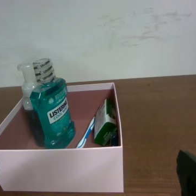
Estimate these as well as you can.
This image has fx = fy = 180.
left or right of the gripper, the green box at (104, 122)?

Right

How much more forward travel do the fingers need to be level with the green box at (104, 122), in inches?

~8.0 inches

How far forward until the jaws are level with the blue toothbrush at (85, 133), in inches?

~9.3 inches

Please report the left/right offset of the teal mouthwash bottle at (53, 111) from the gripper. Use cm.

5.2 centimeters left

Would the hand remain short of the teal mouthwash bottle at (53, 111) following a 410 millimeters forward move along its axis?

No

